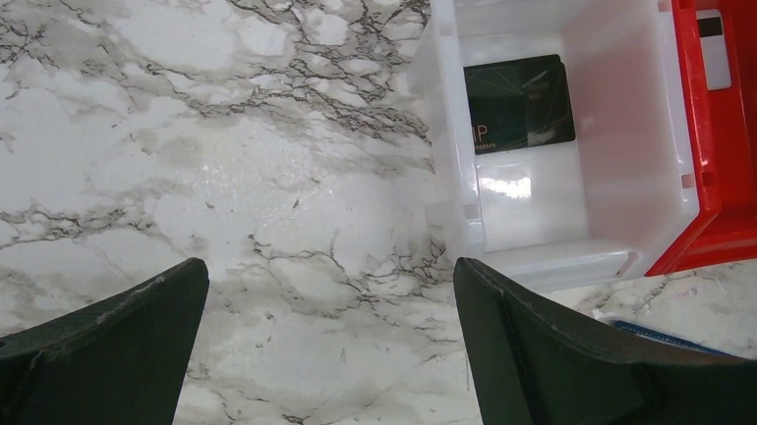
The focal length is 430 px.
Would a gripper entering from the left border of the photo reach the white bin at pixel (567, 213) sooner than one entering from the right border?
no
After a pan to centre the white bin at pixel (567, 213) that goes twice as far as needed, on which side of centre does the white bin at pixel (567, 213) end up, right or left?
left
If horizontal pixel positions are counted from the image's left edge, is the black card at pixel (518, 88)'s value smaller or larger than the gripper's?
larger
